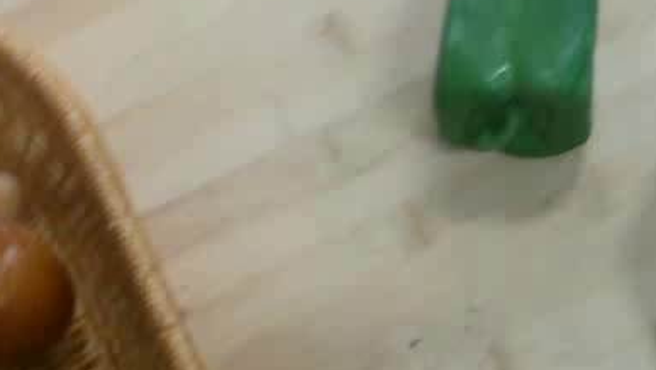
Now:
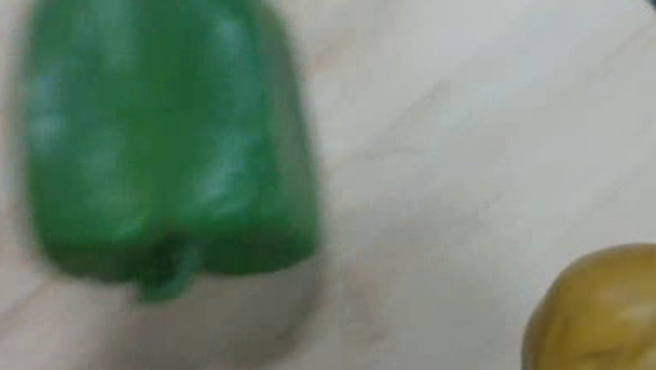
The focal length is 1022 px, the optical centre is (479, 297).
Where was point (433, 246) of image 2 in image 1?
[655, 164]
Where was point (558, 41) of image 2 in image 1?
out of view
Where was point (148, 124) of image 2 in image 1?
[521, 28]
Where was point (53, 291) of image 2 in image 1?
[408, 146]
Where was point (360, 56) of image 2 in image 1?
[629, 37]
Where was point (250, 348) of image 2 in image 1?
[522, 206]
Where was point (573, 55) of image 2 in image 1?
out of view
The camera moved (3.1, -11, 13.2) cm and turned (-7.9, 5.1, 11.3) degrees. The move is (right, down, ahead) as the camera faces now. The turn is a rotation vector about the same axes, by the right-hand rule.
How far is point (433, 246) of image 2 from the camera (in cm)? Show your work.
Same point in image 1: (655, 164)
Lens distortion: small
With the camera's turn undone = (655, 164) rotated by (7.9, -5.1, -11.3) degrees = (523, -4)
Parallax in y = -4 - 246 = -250 px
Pixels from centre = -4 - 297 = -301 px
Depth = (focal length × move down - pixels from centre × move ahead) / parallax = (1022 × (-11) - (-301) × 13.2) / (-250) = (-11242 - (-3973.2)) / (-250) = -7268.8 / (-250) = 29.1 cm
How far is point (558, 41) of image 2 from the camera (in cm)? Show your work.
Same point in image 1: out of view, so can't triangulate
Depth ≈ 29.3 cm
